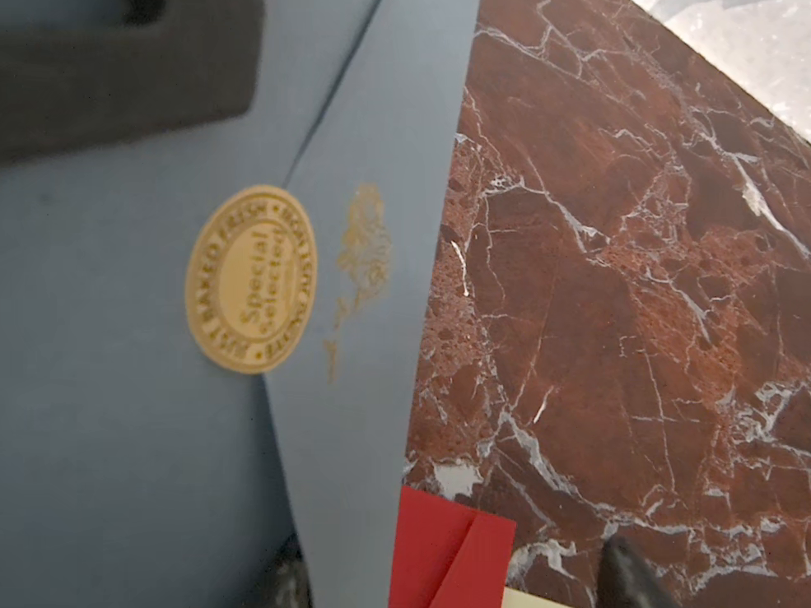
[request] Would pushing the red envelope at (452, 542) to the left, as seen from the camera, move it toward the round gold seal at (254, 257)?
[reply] Yes
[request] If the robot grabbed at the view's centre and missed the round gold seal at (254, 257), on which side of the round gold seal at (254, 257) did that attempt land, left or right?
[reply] Right
